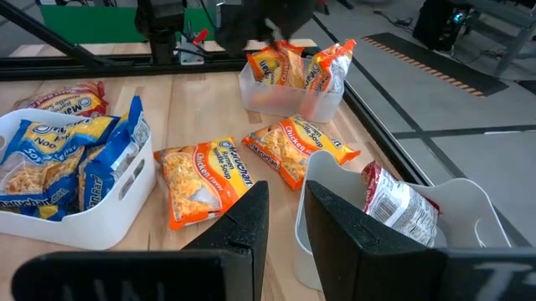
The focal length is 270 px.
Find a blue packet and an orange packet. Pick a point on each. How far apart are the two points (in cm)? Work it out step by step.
Blue packet: at (105, 165), depth ≈ 24.6 cm
Orange packet: at (276, 65), depth ≈ 51.6 cm
Offset across the image ≈ 24.0 cm
Depth offset = 51.6 − 24.6 = 27.0 cm
Distance = √(offset across the image² + depth offset²) = √(24.0² + 27.0²) = 36.1 cm
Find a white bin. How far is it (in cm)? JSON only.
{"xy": [92, 229], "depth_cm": 27.0}
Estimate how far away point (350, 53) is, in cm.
48.1
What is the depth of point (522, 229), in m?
1.357
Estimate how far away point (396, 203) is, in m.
0.292
